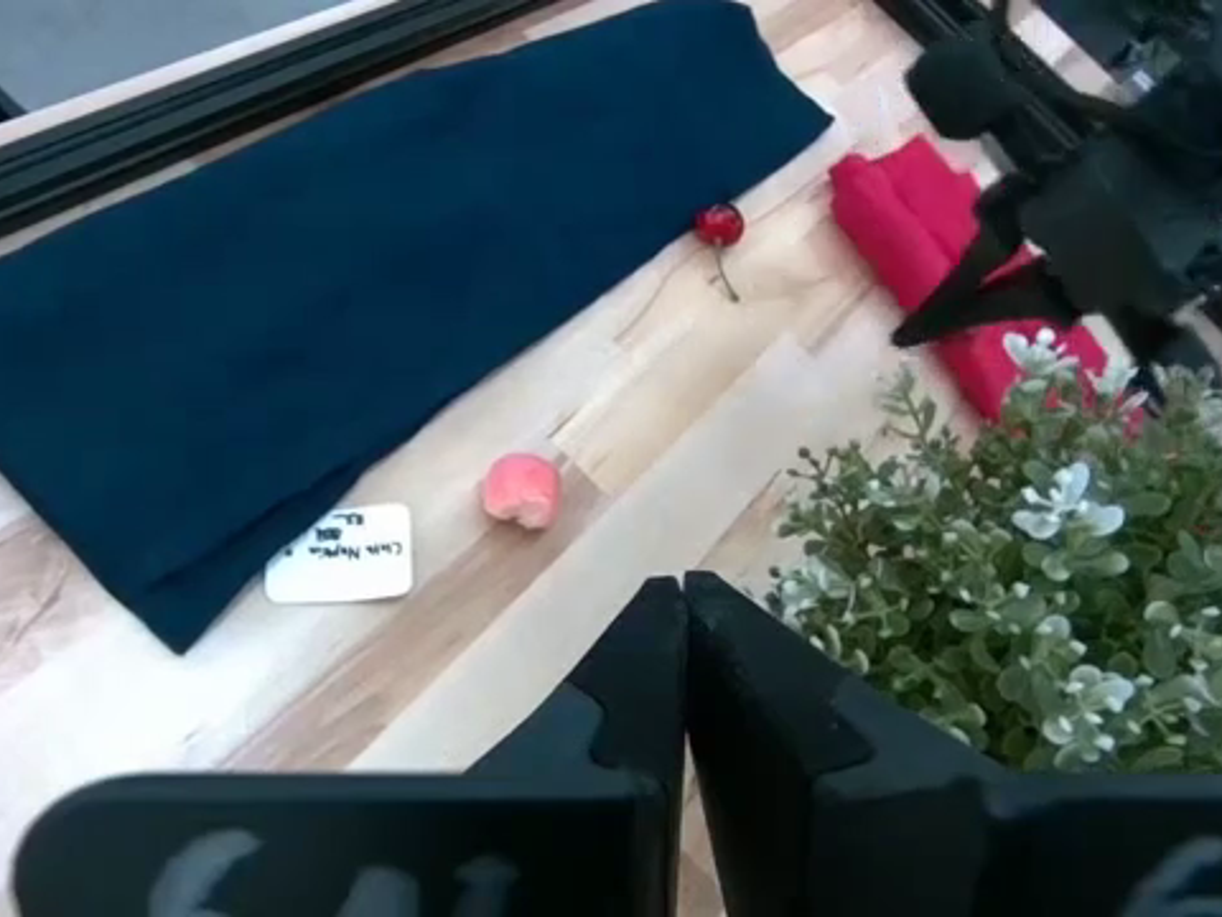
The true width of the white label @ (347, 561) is 4.5 centimetres.
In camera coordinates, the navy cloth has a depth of 29.7 centimetres.
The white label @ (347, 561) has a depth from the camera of 29.4 centimetres.
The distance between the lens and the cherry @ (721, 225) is 42.7 centimetres.
